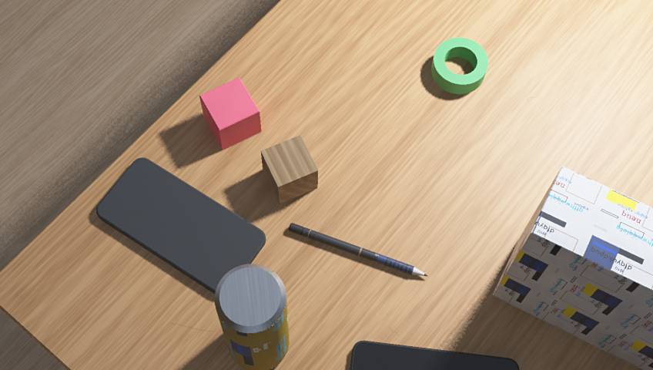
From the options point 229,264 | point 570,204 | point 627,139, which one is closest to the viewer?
point 570,204

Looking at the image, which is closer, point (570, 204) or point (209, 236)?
point (570, 204)

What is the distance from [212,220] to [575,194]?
32.4cm

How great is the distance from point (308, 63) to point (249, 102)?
3.77 inches

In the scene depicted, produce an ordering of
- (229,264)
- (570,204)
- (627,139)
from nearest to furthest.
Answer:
(570,204) < (229,264) < (627,139)

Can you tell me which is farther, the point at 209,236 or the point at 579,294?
the point at 209,236

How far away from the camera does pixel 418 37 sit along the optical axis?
930 mm

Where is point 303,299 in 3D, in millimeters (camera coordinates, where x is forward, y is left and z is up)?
(816, 20, -101)

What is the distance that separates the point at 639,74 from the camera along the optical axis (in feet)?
3.011

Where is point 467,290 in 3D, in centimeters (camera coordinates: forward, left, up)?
(82.2, -12.5, -9.4)

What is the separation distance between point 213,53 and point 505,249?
941mm

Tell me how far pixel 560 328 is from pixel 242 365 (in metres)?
0.279

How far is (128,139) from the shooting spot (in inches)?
62.25

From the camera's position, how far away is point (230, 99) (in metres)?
0.850

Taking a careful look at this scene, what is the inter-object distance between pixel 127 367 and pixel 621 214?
42.4 cm

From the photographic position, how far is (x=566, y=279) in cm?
71.8

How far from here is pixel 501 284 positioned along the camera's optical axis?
31.09 inches

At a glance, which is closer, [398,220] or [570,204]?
[570,204]

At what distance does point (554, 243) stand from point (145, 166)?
38.4cm

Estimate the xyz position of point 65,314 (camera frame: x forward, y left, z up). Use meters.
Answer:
(0.806, 0.227, -0.113)

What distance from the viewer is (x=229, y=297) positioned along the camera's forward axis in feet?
2.219

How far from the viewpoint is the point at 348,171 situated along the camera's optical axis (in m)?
0.868

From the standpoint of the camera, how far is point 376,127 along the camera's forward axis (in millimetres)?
887
